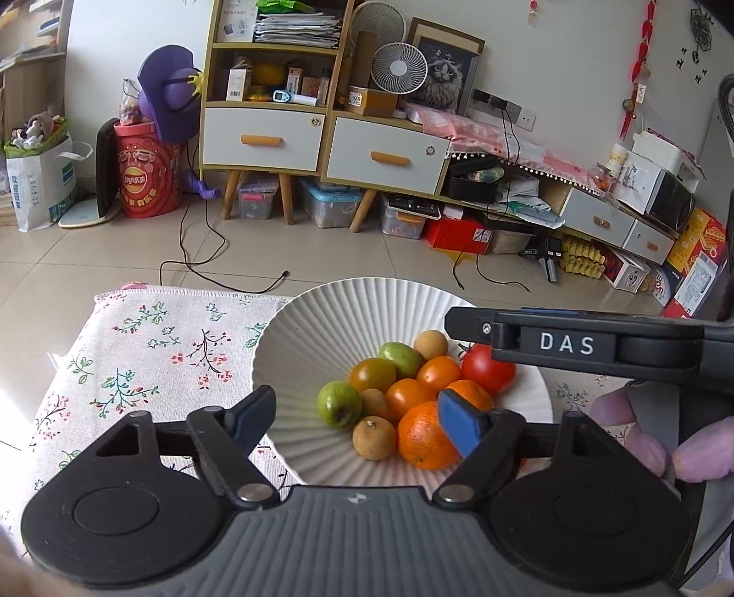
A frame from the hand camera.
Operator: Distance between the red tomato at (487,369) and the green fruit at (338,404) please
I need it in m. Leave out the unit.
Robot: 0.104
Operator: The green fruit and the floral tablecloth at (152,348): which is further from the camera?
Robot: floral tablecloth
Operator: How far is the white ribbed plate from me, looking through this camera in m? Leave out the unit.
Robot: 0.250
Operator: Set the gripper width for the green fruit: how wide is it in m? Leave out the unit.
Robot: 0.026
